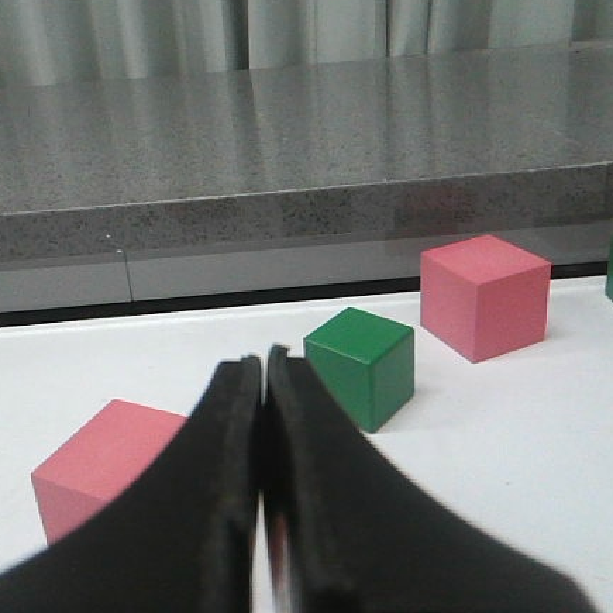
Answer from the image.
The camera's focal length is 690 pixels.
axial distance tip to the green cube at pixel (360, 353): 24.9 cm.
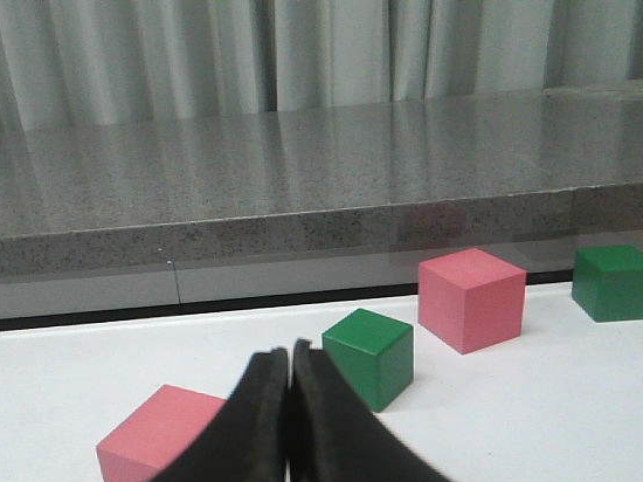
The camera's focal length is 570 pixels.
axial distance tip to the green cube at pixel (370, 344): 25.3 cm.
